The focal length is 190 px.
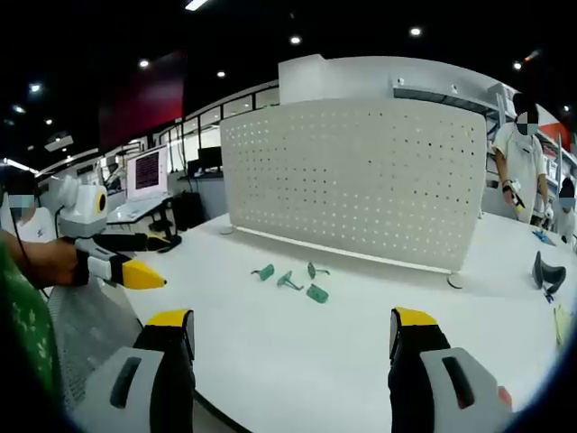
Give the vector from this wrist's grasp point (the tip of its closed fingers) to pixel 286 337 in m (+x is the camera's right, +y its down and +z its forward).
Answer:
(-0.019, 0.118, 0.124)

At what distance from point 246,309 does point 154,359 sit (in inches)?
10.99

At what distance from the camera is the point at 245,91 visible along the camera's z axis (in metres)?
3.438

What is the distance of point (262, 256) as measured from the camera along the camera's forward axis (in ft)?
1.567

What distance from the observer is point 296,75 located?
2.244m

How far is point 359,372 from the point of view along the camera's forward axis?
183 millimetres

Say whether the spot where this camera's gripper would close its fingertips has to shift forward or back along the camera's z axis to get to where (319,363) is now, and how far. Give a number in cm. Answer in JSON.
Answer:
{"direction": "forward", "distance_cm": 7.7}

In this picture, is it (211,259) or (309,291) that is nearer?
(309,291)

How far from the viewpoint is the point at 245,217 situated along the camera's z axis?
604 mm

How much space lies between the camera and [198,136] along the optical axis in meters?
4.472

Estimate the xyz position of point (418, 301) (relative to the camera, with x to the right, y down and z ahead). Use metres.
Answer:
(0.242, 0.150, 0.282)

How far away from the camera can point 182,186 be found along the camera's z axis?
104.49 inches

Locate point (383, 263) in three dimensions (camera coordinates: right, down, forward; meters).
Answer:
(0.220, 0.097, 0.412)

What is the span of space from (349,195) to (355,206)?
2.8 centimetres

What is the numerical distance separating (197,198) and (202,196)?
0.077 metres

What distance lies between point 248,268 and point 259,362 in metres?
0.243

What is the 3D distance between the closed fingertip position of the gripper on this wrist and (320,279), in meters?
0.267

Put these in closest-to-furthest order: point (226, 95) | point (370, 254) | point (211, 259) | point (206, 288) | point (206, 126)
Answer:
point (206, 288) → point (370, 254) → point (211, 259) → point (226, 95) → point (206, 126)

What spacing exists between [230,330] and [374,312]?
0.801 ft

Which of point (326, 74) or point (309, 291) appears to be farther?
point (326, 74)

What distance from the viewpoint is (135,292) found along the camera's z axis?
1.034 ft

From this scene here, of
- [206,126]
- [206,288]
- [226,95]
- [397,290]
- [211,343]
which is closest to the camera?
[211,343]

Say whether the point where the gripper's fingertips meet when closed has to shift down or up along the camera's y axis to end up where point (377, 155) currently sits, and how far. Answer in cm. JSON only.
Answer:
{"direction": "up", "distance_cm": 19.5}

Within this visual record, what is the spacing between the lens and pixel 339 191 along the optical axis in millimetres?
419

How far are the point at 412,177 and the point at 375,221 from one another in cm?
13.1

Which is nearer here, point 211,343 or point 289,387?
point 289,387

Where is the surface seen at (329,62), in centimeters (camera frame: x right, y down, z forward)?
(57.1, -242.7, 207.3)
